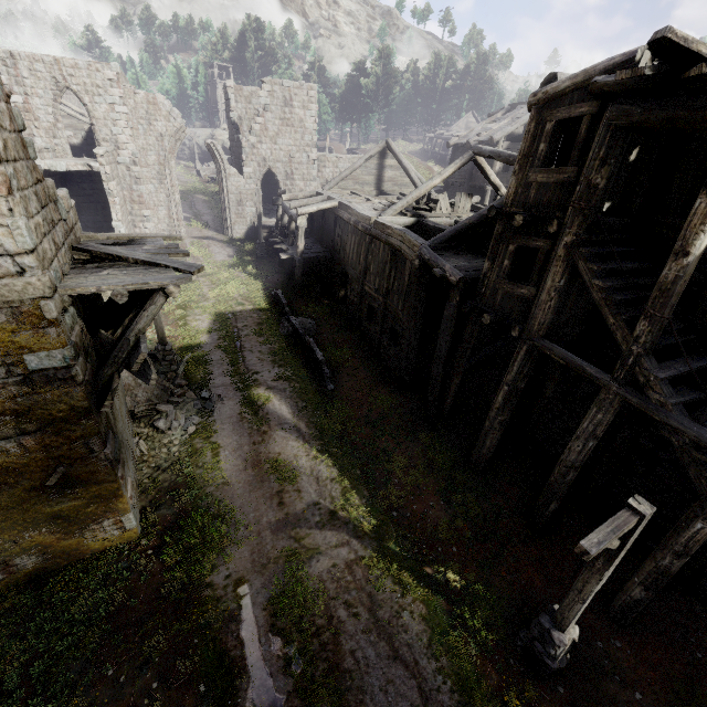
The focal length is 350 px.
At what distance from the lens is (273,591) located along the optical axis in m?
8.17

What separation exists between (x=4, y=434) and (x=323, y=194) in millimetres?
20049

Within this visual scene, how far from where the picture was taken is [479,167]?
17.0 meters

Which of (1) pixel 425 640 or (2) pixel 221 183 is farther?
(2) pixel 221 183

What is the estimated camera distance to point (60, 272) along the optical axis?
6969mm

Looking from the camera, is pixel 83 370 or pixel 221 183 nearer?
pixel 83 370

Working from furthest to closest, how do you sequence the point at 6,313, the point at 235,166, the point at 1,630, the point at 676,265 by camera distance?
the point at 235,166, the point at 1,630, the point at 676,265, the point at 6,313

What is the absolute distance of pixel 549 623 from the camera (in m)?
7.08

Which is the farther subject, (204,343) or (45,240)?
(204,343)

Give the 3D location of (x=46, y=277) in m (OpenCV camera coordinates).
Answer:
(-5.02, -1.24, 5.79)

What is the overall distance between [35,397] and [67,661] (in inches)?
210

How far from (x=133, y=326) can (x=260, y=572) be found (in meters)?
6.39

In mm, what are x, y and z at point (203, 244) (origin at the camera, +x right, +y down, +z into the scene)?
(-11552, -8398, 27281)

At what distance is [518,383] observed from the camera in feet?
32.8

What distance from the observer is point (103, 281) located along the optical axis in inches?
278

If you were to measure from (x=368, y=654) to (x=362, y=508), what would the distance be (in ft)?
10.8

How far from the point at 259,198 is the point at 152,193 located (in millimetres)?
8254

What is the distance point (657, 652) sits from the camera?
7.77m

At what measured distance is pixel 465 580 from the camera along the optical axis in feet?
29.0

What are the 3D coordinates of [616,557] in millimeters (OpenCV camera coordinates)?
(4248, 3286, 5699)

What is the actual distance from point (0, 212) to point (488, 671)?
12.0 metres

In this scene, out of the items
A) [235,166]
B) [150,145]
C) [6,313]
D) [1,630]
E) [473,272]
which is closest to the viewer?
[6,313]

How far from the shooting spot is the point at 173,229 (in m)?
27.4
